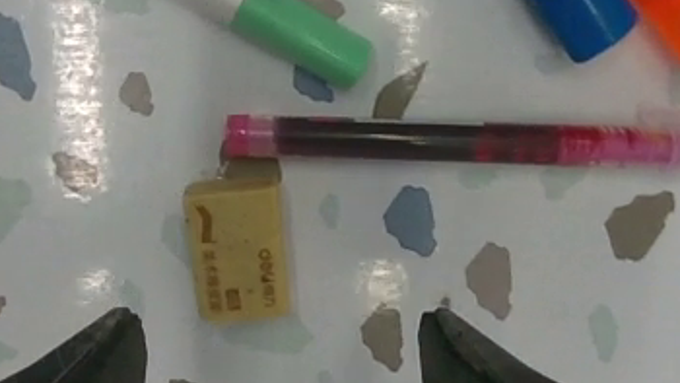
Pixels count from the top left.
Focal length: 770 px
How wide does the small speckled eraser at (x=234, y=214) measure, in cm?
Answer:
2.1 cm.
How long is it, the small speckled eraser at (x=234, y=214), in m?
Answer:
0.034 m.
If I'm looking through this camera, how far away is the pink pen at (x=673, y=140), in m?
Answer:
0.173 m.
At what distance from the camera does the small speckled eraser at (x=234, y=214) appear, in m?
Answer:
0.174 m.
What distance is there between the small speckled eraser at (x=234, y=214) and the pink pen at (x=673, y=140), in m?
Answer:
0.101 m.
